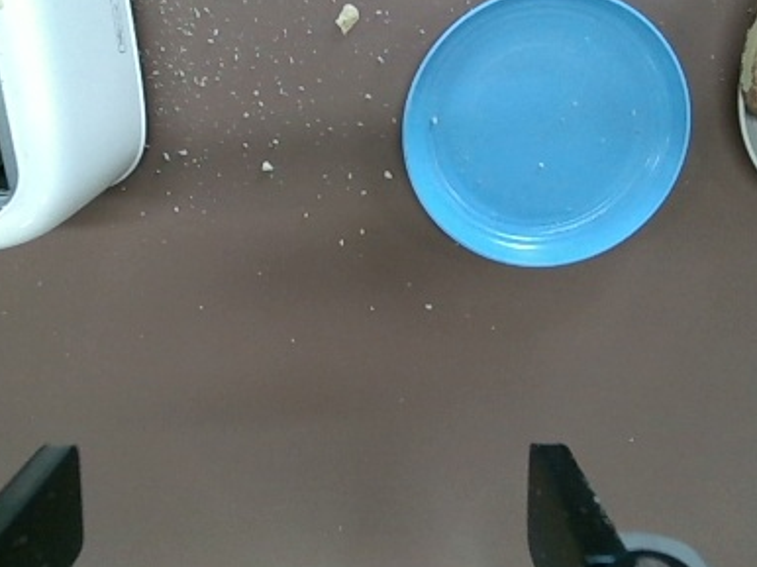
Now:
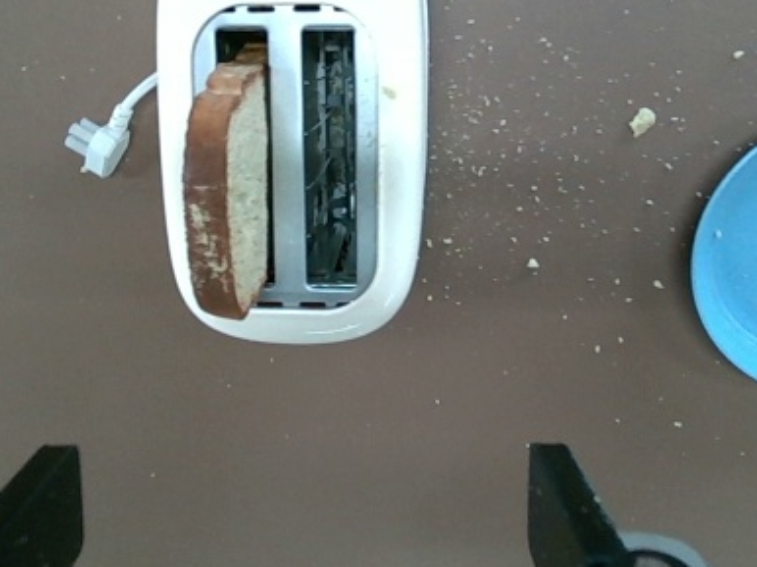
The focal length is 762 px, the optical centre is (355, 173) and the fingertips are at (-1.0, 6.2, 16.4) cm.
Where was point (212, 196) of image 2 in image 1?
out of view
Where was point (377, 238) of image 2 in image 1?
[12, 143]
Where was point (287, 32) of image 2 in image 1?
out of view
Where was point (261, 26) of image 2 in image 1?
out of view
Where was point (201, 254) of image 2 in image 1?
out of view
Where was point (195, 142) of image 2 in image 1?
out of view
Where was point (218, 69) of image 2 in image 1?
out of view
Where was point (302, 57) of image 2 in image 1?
out of view
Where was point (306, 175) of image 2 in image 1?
out of view
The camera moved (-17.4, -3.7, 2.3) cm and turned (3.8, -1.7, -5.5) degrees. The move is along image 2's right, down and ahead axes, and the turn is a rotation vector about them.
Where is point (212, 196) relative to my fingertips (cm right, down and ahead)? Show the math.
Same point in image 1: out of view, so can't triangulate
Depth ~ 30.1 cm
Right of the camera = (x - centre x) * depth / focal length = (212 - 355) * 30.1 / 762 = -5.6 cm
Down from the camera = (y - centre y) * depth / focal length = (196 - 173) * 30.1 / 762 = 0.9 cm
Offset = (right, down, depth) - fingertips = (-5.6, 0.9, 30.1) - (-1.0, 6.2, 16.4) = (-4.6, -5.3, 13.7) cm
Between the fingers? no
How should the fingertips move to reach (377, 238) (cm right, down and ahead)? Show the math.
Same point in image 1: (12, 143)
Lens distortion: small
Without the rotation = (12, 143) rotated by (-3.8, 1.7, 5.5) degrees = (41, 162)
Shift in x = 41 - 377 = -336 px
Pixels from centre = 41 - 355 = -314 px
Depth = (focal length * move right - pixels from centre * move ahead) / shift = (762 * (-17.4) - (-314) * 2.3) / (-336) = (-13258.8 - (-722.2)) / (-336) = -12536.6 / (-336) = 37.3 cm
Right of the camera = (x - centre x) * depth / focal length = (377 - 355) * 37.3 / 762 = 1.1 cm
Down from the camera = (y - centre y) * depth / focal length = (238 - 173) * 37.3 / 762 = 3.2 cm
Offset = (right, down, depth) - fingertips = (1.1, 3.2, 37.3) - (-1.0, 6.2, 16.4) = (2.1, -3.0, 20.9) cm
Between the fingers? no
